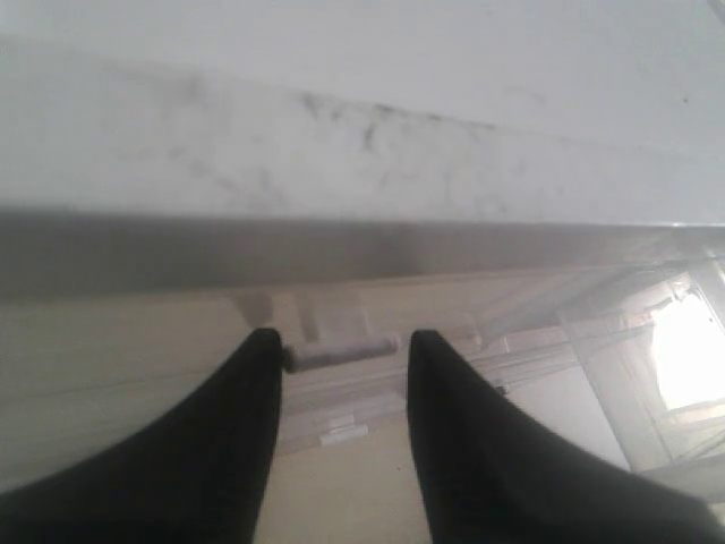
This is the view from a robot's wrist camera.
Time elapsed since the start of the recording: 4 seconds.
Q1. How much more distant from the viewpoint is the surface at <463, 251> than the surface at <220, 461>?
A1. 21 mm

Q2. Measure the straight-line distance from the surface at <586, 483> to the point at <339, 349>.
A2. 67 mm

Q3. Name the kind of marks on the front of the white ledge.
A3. Dark scuffs and smudges

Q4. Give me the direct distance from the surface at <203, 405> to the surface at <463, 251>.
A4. 46 mm

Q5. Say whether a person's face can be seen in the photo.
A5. No, there isn't one.

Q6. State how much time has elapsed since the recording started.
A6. 4 seconds have elapsed since the recording started.

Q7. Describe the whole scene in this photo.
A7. Two dark gripper fingers reach up from the bottom of the view toward a pale surface beneath a wide white ledge. The ledge has dark scuffs along its front, and a bright, window-like patch of light glows at the right. The picture looks hazy, and the view is tilted.

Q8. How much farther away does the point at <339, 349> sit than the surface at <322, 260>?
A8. 48 mm

